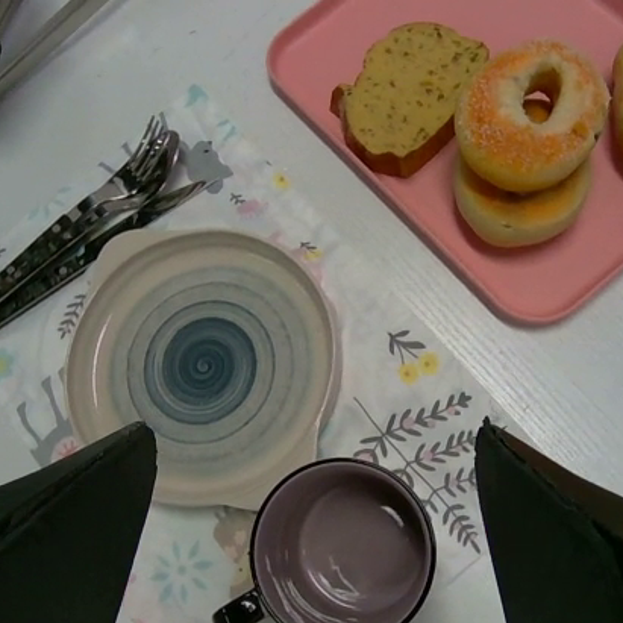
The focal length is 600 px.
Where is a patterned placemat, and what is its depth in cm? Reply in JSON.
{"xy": [416, 432], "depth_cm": 37.2}
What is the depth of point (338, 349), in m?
0.382
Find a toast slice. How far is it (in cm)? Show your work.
Location: (408, 90)
Edge pixels: (358, 155), (458, 35)
Size in the image = √((458 − 358)² + (155 − 35)²) = 156 px
Real size ≈ 11.1 cm
Depth = focal length × real size ÷ size in the image = 600 × 11.1 ÷ 156 = 42.7 cm
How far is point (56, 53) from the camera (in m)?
0.500
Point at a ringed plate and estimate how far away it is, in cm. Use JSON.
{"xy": [205, 366], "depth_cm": 39.7}
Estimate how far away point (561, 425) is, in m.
0.361
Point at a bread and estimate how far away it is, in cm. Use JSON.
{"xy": [532, 94], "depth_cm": 36.7}
